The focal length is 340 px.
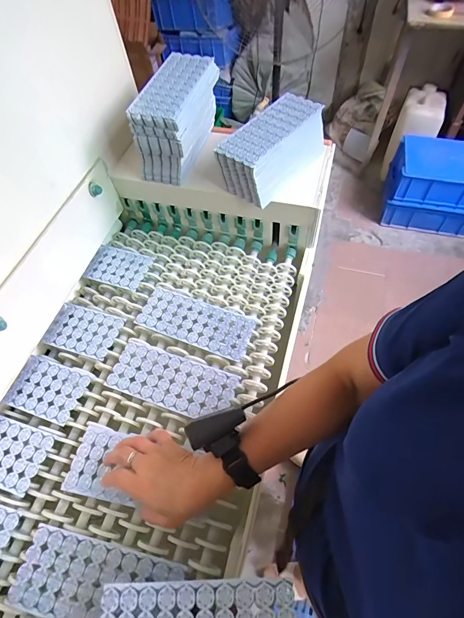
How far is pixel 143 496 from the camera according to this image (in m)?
0.391

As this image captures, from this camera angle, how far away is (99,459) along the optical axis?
1.582 feet

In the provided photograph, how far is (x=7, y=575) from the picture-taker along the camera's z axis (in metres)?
0.438

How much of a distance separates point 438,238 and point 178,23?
1.983 m

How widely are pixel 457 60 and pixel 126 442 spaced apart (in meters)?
2.199

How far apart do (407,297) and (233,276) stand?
128.5cm

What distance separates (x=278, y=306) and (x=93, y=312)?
334mm

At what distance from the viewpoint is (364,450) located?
0.832ft

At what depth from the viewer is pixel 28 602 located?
40.5 centimetres

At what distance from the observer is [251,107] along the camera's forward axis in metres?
2.178

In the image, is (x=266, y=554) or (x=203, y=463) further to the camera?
(x=266, y=554)

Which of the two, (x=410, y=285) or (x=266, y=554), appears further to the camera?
(x=410, y=285)

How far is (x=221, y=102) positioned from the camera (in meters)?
2.257

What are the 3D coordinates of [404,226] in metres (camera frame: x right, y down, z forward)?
(0.915, -0.436, 1.781)

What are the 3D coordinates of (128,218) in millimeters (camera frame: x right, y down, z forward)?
(-228, -201, 764)

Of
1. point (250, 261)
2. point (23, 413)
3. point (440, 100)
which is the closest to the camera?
point (23, 413)

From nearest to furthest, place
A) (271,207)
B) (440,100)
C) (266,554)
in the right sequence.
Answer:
(271,207) < (266,554) < (440,100)

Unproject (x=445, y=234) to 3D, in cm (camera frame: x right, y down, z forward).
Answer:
(110.2, -38.2, 172.4)

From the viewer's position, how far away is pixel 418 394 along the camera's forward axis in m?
0.212

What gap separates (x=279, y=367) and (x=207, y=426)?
0.718ft

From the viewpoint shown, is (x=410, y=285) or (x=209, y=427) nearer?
(x=209, y=427)

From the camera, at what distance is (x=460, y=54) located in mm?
1558

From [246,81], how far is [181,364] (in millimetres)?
2124
